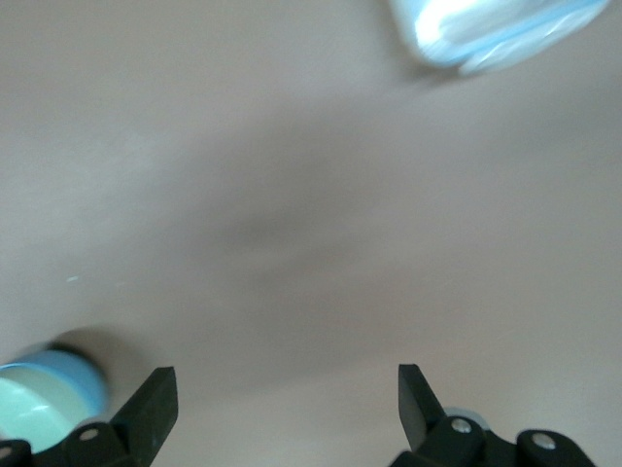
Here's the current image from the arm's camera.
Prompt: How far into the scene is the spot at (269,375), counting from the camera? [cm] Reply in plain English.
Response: Along the camera's viewing axis, the spot at (269,375) is 45.7 centimetres out.

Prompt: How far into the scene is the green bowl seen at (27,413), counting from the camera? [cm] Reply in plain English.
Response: Along the camera's viewing axis, the green bowl seen at (27,413) is 38.9 centimetres out.

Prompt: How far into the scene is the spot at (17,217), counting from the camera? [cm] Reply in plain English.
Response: Along the camera's viewing axis, the spot at (17,217) is 41.2 centimetres out.

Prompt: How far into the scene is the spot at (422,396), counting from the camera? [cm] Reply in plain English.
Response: Along the camera's viewing axis, the spot at (422,396) is 12.2 centimetres out.

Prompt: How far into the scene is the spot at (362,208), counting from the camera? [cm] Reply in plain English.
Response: Along the camera's viewing axis, the spot at (362,208) is 37.1 centimetres out.

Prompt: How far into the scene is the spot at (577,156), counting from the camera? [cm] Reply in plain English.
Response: Along the camera's viewing axis, the spot at (577,156) is 33.3 centimetres out.

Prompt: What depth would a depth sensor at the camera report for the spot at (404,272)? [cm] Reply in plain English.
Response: The distance from the camera to the spot at (404,272) is 39.2 centimetres.

